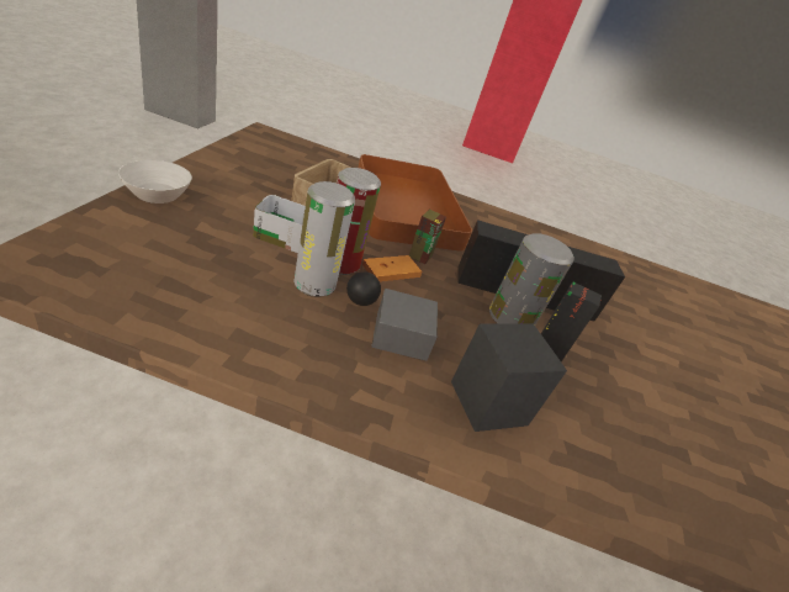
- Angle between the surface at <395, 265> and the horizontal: 0 degrees
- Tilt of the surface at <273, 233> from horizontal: 90 degrees
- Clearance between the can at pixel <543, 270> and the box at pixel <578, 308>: 3 centimeters
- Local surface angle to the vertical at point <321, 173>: 1 degree
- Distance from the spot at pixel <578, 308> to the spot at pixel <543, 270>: 7 centimeters
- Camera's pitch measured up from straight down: 54 degrees
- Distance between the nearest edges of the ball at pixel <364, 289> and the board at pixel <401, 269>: 3 centimeters
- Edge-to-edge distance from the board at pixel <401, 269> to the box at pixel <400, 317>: 6 centimeters
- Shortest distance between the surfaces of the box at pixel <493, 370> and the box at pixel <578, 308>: 5 centimeters
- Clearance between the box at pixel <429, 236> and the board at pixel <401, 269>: 1 centimeter
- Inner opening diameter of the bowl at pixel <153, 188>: 9 centimeters
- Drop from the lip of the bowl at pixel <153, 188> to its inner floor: 3 centimeters
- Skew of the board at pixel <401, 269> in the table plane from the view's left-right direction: 28 degrees
